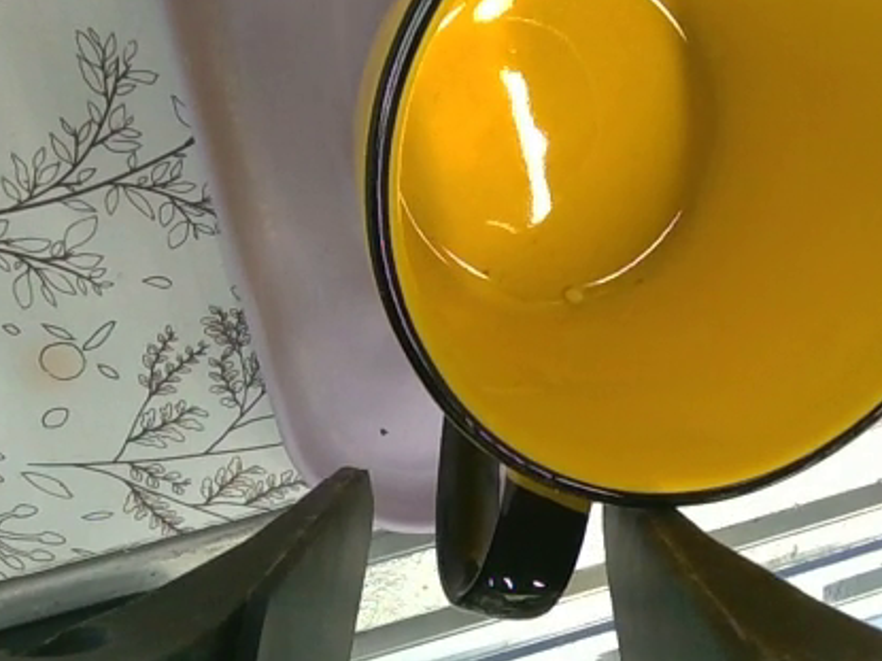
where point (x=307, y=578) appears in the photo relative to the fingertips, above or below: below
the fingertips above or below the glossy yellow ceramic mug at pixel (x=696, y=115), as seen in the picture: below
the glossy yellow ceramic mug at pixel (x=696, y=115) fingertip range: 76 millimetres
